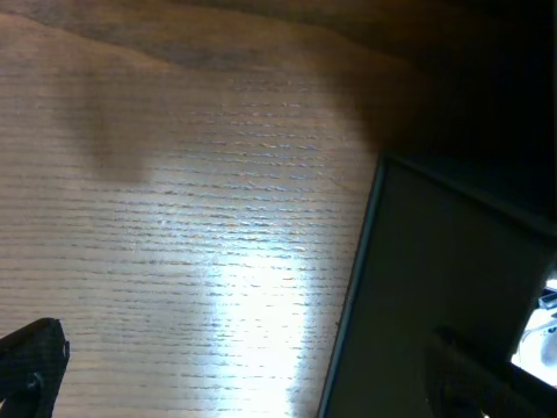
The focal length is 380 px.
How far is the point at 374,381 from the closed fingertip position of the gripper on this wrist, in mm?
69

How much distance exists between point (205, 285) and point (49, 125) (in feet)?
0.285

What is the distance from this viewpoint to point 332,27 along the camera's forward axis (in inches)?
5.16

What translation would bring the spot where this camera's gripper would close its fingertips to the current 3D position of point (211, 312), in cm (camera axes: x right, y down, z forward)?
(-2.0, 1.2, 7.0)

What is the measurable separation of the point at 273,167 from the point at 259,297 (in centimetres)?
5.8

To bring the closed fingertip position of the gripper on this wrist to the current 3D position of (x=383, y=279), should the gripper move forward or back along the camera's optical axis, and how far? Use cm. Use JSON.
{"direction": "forward", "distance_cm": 4.4}

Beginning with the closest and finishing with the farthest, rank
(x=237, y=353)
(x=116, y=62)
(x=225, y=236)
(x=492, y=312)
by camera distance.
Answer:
(x=492, y=312) < (x=116, y=62) < (x=225, y=236) < (x=237, y=353)

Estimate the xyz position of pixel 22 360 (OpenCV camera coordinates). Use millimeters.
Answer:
(-53, 32, 73)

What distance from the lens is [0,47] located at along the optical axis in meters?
0.119

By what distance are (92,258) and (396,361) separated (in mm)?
121

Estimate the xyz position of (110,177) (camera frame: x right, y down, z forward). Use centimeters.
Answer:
(-6.4, -1.2, 13.9)

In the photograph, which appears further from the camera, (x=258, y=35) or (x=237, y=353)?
(x=237, y=353)

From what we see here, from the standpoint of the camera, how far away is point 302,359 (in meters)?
0.180

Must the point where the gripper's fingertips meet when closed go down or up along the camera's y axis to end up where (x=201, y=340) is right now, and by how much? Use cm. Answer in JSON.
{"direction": "down", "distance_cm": 2.6}

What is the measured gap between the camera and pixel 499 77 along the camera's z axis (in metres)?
0.145

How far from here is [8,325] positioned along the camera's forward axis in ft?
0.509

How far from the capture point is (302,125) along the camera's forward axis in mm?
141

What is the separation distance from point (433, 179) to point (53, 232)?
0.139 m

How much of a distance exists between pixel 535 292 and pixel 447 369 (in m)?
0.025

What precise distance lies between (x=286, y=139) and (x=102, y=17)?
0.075 metres

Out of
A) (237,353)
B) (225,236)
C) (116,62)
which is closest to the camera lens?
(116,62)

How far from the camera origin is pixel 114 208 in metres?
0.143

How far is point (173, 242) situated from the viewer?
0.151 meters

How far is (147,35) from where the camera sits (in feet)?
0.406

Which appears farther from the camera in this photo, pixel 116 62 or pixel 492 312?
pixel 116 62

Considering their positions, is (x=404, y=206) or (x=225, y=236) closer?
(x=404, y=206)

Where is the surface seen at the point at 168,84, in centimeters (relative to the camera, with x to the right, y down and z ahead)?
(-3.9, -4.4, 13.0)
